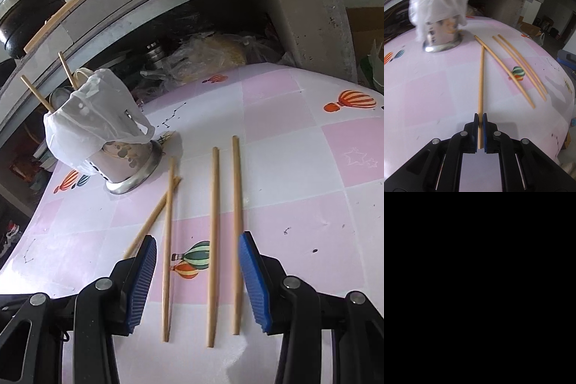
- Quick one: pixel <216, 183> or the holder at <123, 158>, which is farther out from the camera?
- The holder at <123, 158> is more distant.
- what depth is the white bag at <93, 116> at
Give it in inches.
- That's 10.2 inches.
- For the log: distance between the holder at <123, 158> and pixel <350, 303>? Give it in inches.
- About 12.5 inches apart.
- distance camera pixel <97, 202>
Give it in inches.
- Around 14.8 inches.
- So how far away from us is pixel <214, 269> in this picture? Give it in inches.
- Pixel <214, 269> sits about 7.9 inches away.
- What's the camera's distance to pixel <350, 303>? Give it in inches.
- The depth is 2.5 inches.
